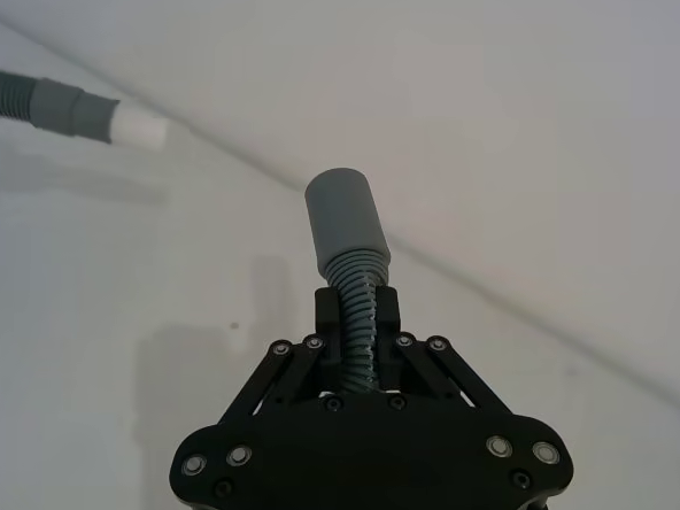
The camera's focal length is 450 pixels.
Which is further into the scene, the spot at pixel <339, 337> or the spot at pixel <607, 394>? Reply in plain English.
Checking the spot at pixel <339, 337> against the spot at pixel <607, 394>, the farther from the camera turns out to be the spot at pixel <607, 394>.

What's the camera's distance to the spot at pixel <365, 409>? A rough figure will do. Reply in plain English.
The camera is separated from the spot at pixel <365, 409> by 4 inches.

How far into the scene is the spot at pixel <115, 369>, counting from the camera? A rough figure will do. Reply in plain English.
Relative to the camera, the spot at pixel <115, 369> sits at a depth of 9 inches.

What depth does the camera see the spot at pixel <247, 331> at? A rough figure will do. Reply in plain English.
In this image, the depth of the spot at pixel <247, 331> is roughly 11 inches.

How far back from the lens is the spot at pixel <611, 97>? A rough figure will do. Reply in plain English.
The distance from the camera to the spot at pixel <611, 97> is 11 inches.

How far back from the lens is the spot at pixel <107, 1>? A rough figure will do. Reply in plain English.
The distance from the camera to the spot at pixel <107, 1> is 17 inches.

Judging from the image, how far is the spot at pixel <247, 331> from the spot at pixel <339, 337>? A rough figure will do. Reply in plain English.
The 3D distance between the spot at pixel <247, 331> and the spot at pixel <339, 337> comes to 5 inches.

